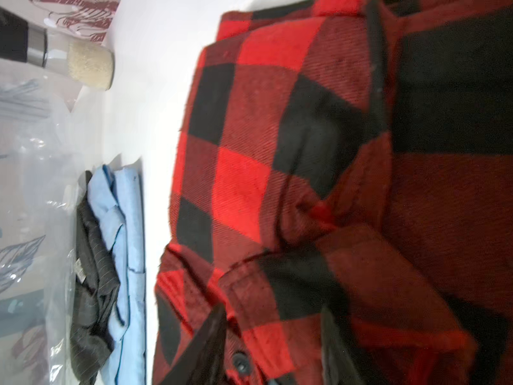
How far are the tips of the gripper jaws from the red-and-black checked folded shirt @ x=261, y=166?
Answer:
Right now, the red-and-black checked folded shirt @ x=261, y=166 is 0.061 meters from the gripper tips.
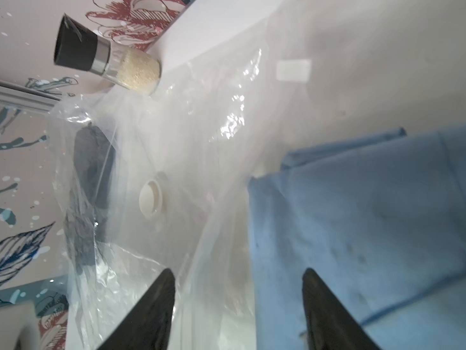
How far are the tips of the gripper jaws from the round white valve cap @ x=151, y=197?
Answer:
Right now, the round white valve cap @ x=151, y=197 is 0.262 meters from the gripper tips.
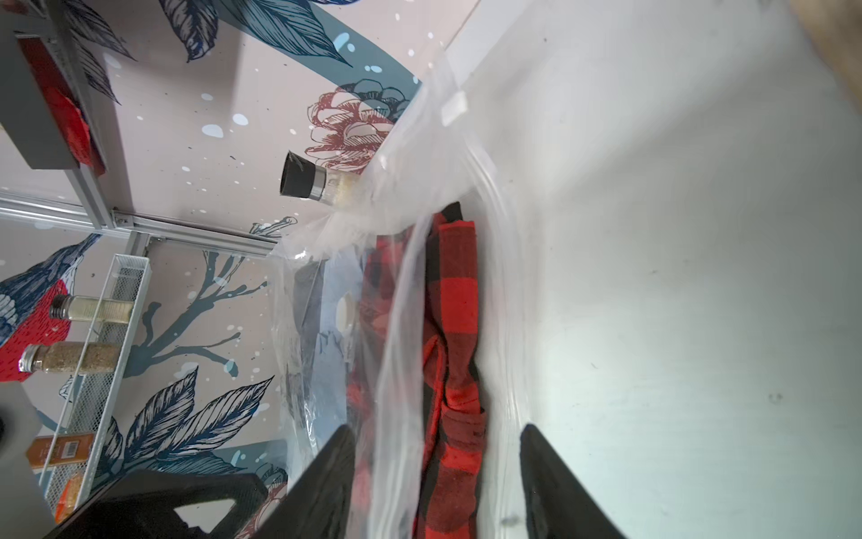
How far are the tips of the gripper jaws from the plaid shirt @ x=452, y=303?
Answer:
Right now, the plaid shirt @ x=452, y=303 is 0.143 meters from the gripper tips.
